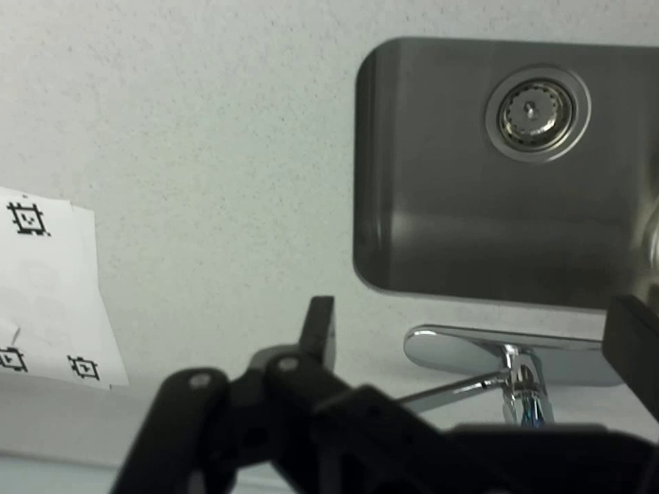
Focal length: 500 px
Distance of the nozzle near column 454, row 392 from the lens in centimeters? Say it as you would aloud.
fifty-three centimetres
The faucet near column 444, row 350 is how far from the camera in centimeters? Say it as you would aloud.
fifty-six centimetres
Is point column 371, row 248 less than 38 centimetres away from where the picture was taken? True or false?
false
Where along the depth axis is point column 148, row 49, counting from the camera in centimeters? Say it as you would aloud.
forty-five centimetres
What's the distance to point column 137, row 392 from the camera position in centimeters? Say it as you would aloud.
seventy centimetres
